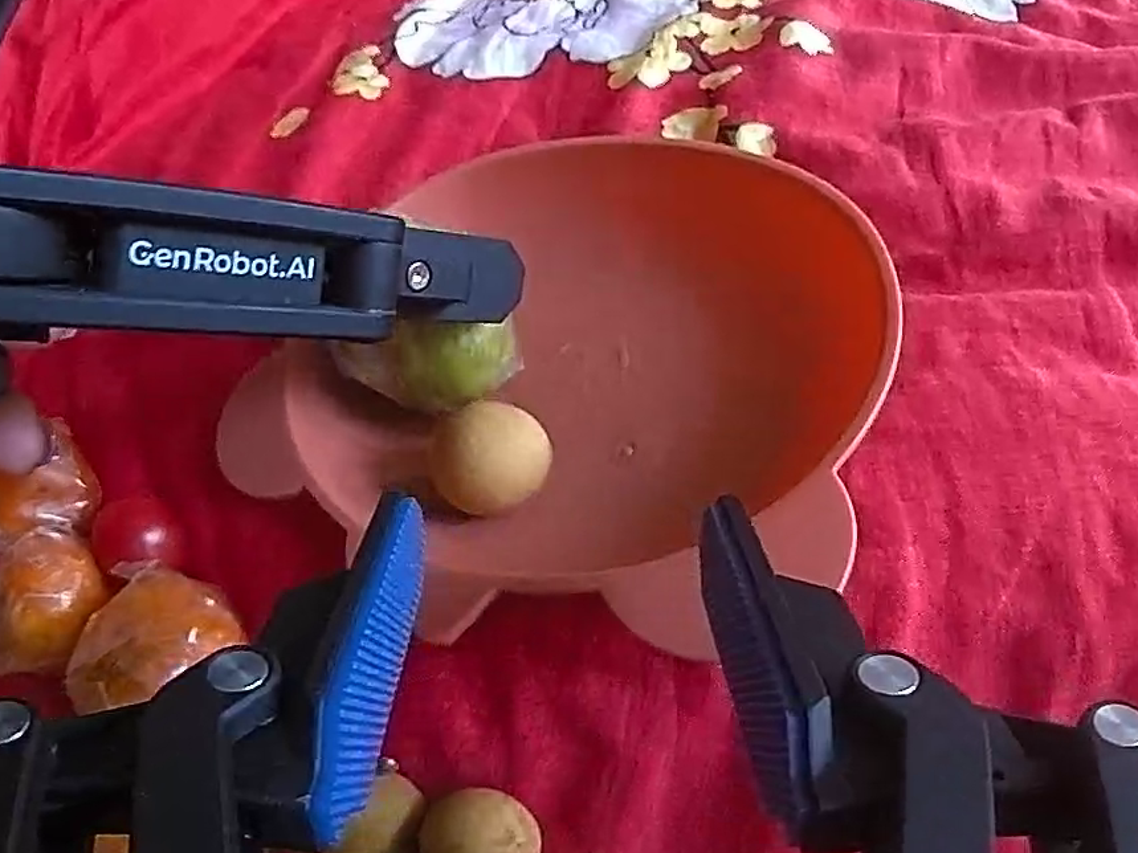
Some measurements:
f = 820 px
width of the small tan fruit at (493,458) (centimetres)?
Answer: The real width of the small tan fruit at (493,458) is roughly 2.8 cm.
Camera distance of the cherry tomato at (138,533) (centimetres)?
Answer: The z-distance from the camera to the cherry tomato at (138,533) is 18.0 cm.
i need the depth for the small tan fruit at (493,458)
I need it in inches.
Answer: Looking through the camera, the small tan fruit at (493,458) is about 6.9 in away.
